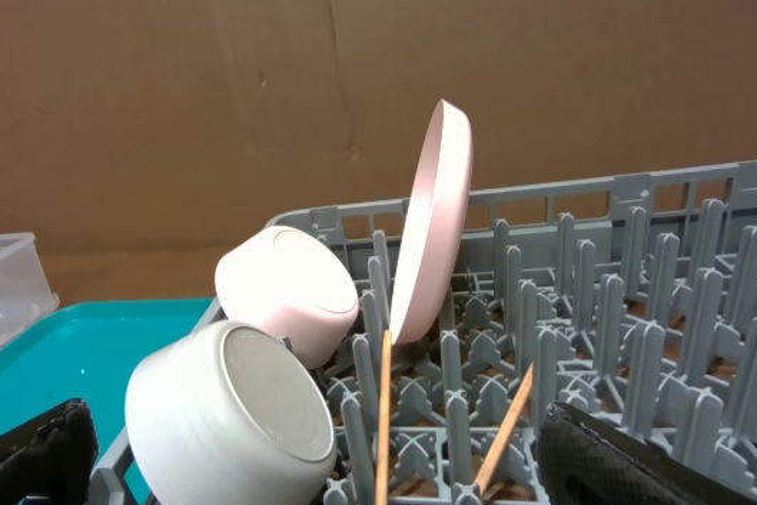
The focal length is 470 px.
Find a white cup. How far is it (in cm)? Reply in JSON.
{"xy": [228, 421], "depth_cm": 19.8}
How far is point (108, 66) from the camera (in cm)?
64.5
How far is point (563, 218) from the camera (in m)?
0.408
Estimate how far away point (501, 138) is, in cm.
53.5
